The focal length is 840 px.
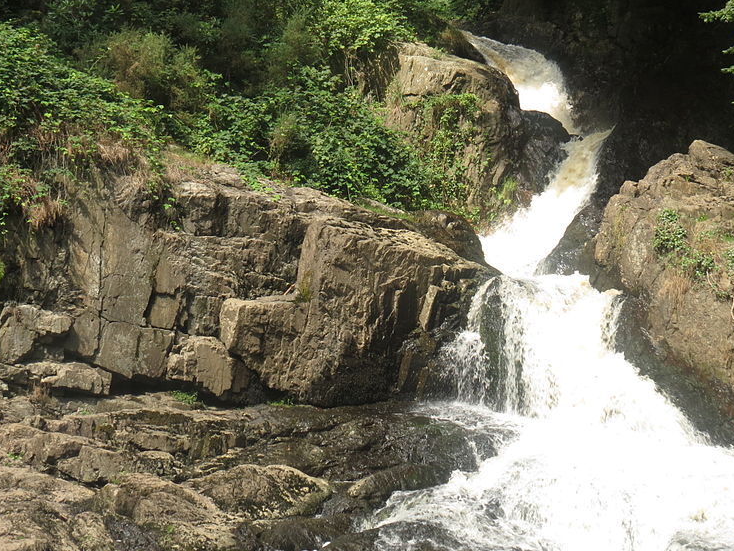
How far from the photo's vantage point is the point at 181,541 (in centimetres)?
979

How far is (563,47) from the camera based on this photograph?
83.4ft

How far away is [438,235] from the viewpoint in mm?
15715

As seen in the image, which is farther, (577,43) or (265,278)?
(577,43)

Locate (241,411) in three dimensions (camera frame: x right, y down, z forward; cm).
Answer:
(-187, 204, 1265)

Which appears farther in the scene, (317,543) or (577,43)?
(577,43)

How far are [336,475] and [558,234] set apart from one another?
29.5 feet

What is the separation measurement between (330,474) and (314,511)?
0.88 m

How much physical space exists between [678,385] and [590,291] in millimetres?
2605

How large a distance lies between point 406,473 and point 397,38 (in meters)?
11.7

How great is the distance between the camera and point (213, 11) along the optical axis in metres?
18.4

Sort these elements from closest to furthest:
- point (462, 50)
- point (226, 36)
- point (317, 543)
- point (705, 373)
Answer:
point (317, 543), point (705, 373), point (226, 36), point (462, 50)

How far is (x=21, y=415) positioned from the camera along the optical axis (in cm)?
1139

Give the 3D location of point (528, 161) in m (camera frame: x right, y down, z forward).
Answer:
(3.91, -2.76, 20.17)

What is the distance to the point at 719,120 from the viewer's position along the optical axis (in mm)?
20908

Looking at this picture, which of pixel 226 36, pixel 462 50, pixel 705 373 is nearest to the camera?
pixel 705 373

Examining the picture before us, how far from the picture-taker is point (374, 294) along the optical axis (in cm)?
1350

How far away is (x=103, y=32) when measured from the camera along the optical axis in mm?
16299

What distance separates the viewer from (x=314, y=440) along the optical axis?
12.2 meters

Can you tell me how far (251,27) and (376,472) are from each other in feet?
34.4

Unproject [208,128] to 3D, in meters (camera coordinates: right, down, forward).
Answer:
(-2.90, -2.70, 15.62)

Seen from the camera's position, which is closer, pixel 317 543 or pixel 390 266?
pixel 317 543

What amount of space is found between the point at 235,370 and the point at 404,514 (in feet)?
12.2
